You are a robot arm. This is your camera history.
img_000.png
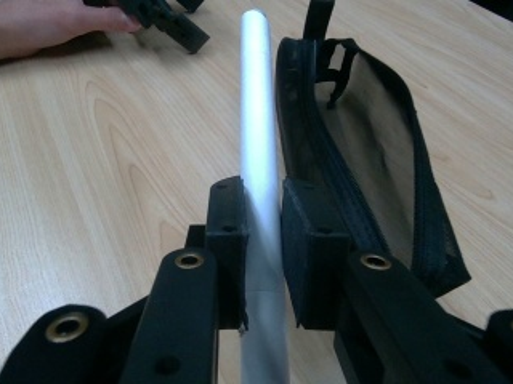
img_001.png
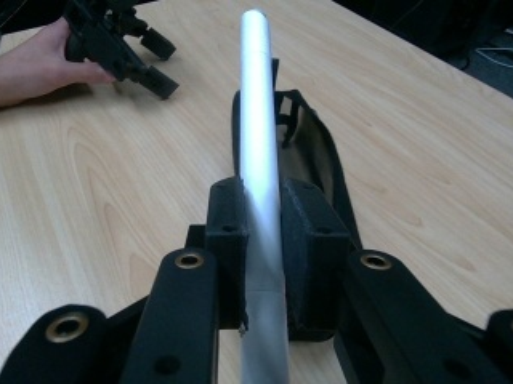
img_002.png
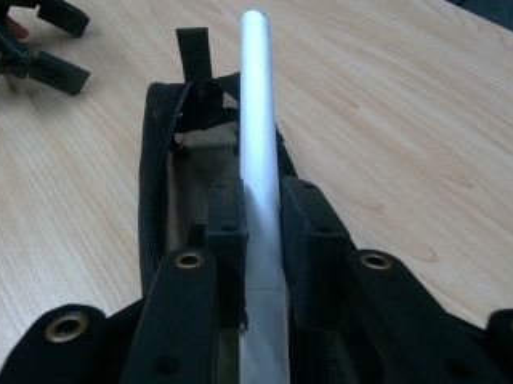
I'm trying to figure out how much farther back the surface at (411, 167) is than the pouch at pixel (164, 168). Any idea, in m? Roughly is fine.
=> 0.08 m
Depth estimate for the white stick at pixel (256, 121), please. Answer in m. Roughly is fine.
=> 0.13 m
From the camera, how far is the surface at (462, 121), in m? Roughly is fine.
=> 0.28 m
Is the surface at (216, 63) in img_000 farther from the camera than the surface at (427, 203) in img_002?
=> yes
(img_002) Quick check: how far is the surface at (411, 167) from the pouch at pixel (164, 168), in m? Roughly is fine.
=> 0.17 m
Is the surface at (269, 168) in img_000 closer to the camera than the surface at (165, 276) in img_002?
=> no
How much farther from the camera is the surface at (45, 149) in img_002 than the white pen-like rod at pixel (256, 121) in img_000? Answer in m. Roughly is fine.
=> 0.11 m
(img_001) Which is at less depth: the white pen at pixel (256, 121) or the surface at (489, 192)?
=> the white pen at pixel (256, 121)
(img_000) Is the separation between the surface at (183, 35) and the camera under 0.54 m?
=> yes
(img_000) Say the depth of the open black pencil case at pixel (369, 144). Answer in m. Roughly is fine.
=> 0.27 m
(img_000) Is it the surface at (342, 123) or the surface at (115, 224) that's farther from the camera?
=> the surface at (342, 123)
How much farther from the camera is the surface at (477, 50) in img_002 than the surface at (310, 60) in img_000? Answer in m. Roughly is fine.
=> 0.09 m
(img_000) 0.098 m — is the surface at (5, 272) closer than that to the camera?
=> no
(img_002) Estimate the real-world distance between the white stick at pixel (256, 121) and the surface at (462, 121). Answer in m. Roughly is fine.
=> 0.22 m
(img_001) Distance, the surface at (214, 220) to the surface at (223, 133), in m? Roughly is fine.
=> 0.29 m
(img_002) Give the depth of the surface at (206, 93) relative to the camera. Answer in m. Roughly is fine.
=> 0.22 m
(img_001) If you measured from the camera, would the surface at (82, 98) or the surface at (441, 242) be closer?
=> the surface at (441, 242)
